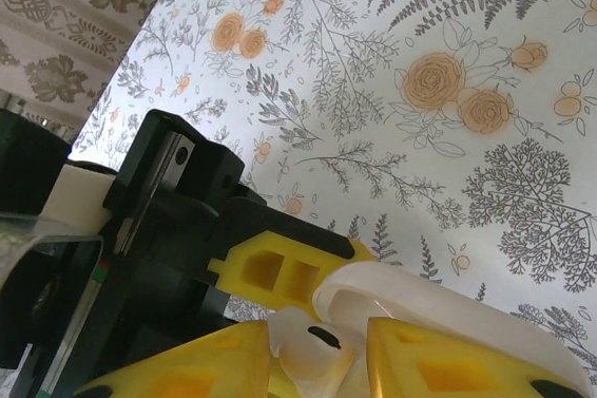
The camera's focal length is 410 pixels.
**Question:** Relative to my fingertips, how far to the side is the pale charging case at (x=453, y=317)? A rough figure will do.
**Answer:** Right 1 inch

